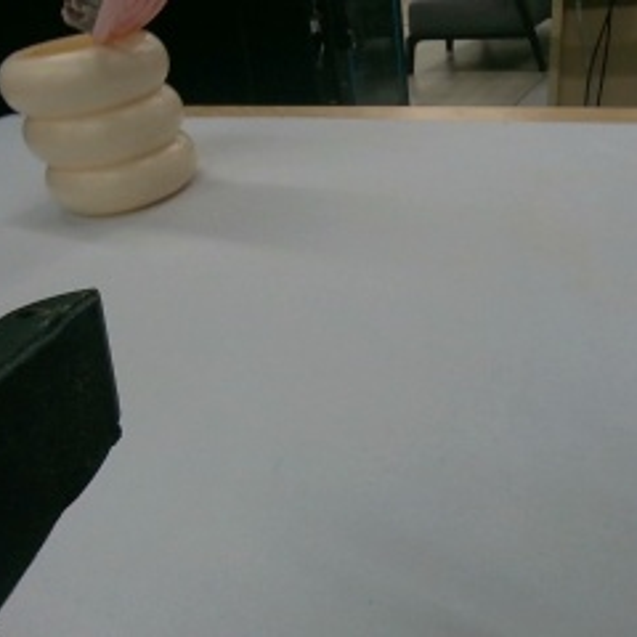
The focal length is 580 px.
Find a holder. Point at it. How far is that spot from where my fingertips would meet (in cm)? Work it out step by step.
Where the fingertips would meet: pixel (403, 351), depth ≈ 11.2 cm
Holder: pixel (102, 120), depth ≈ 34.8 cm
Ahead = object depth − fingertip depth = 34.8 − 11.2 = 23.6 cm
Right of the fingertips ≈ -16.4 cm
Down from the fingertips ≈ -12.6 cm
Distance = √(ahead² + right² + down²) = √(23.6² + (-16.4)² + (-12.6)²) = 31.4 cm
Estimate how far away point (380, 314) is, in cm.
24.6
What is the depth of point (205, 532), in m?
0.169
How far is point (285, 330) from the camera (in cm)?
24.7
